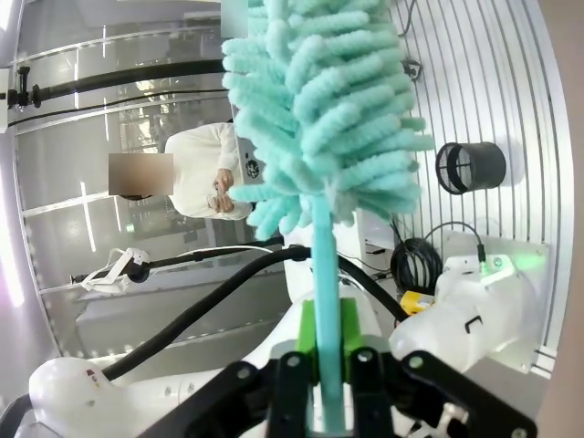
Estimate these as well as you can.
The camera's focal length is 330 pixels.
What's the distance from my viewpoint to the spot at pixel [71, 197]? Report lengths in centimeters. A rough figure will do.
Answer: Somewhere near 208 centimeters.
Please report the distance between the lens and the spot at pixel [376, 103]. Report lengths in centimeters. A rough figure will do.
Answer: About 12 centimeters from the camera.
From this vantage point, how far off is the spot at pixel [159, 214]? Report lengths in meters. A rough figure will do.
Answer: About 2.24 meters.
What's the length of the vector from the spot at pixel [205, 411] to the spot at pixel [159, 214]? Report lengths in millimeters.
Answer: approx 2325 millimeters
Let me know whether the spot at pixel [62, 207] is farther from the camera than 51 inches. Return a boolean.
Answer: True
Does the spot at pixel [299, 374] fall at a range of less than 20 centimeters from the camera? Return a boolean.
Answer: True
